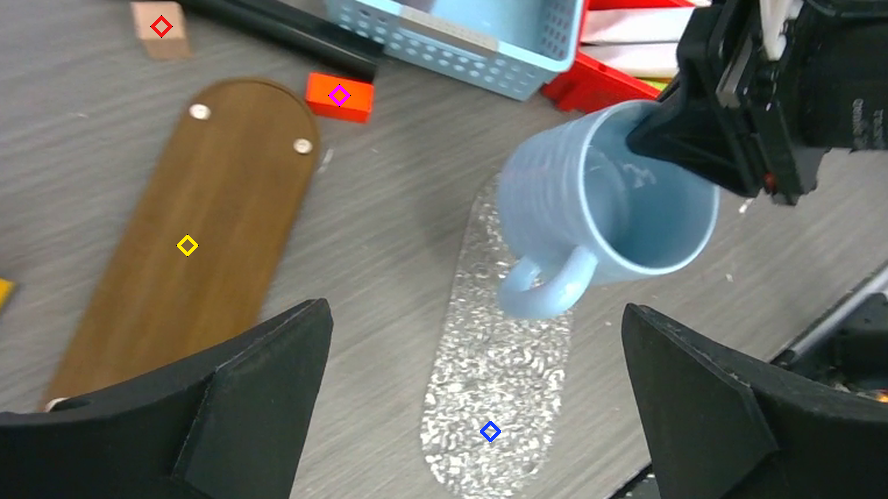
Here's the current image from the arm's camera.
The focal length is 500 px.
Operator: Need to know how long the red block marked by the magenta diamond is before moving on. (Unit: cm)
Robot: I make the red block marked by the magenta diamond about 5.4 centimeters.
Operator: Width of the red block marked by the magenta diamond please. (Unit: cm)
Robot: 3.5 centimeters
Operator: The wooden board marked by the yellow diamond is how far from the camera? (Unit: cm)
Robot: Roughly 35.2 centimeters from the viewpoint.
